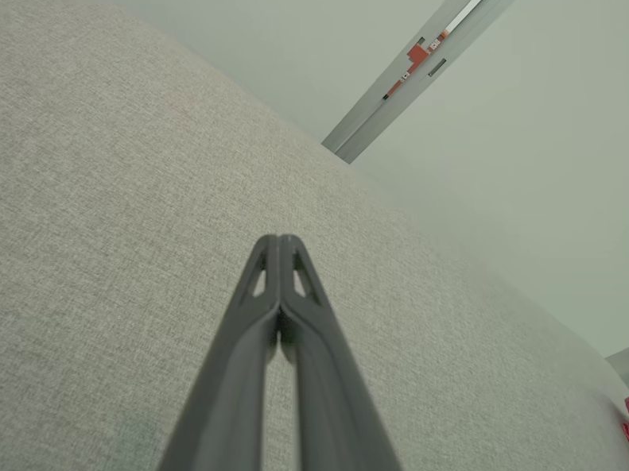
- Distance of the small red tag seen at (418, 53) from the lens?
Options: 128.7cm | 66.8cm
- 66.8cm
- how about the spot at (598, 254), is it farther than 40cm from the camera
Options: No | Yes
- Yes
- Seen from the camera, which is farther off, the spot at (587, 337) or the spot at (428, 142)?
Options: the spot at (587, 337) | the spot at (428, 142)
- the spot at (587, 337)
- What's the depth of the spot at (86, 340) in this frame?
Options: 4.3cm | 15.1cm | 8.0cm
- 15.1cm
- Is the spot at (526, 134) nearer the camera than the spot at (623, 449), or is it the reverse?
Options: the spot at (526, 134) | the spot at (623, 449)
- the spot at (623, 449)
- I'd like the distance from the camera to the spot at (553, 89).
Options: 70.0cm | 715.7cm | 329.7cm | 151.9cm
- 70.0cm
